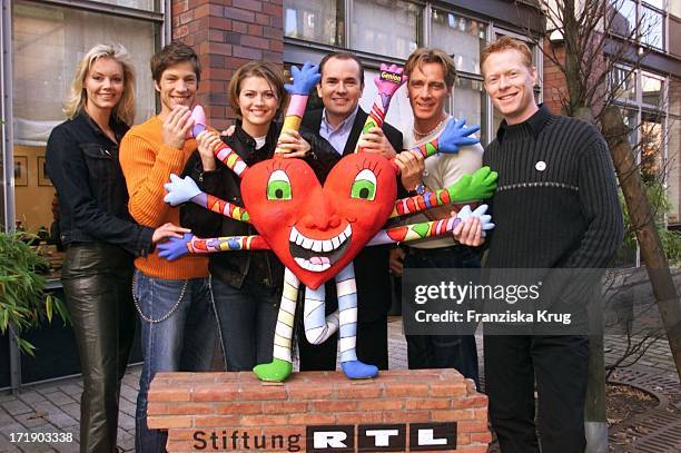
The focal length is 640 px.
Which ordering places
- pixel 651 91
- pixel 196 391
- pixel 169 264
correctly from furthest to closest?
pixel 651 91 > pixel 169 264 > pixel 196 391

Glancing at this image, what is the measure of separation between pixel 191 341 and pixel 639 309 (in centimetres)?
388

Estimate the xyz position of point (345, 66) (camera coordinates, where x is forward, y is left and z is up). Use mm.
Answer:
(2709, -21, 676)

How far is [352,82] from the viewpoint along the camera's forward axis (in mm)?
2734

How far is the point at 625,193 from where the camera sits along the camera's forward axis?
3762 mm

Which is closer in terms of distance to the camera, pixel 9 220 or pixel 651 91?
pixel 9 220

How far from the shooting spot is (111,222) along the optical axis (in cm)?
266

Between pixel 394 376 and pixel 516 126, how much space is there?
3.65ft

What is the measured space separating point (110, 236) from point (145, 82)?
8.91 feet

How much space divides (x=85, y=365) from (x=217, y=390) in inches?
32.5

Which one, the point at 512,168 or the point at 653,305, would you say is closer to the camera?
the point at 512,168

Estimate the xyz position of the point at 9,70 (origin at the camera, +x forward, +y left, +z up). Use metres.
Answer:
(4.40, 2.27, 1.07)

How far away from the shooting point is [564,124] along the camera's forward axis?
2.54 m

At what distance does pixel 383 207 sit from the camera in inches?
93.5

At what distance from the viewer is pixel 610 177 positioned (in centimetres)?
243

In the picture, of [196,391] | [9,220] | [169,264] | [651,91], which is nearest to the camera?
[196,391]

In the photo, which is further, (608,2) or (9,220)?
(9,220)

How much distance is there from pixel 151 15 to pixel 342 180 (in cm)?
335

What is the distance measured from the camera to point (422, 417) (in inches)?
92.4

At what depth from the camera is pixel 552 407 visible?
8.28ft

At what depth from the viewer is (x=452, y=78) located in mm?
2801

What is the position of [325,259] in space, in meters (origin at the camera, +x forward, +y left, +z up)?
(2.32, 0.05, -0.12)

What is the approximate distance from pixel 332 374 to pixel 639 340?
390 centimetres
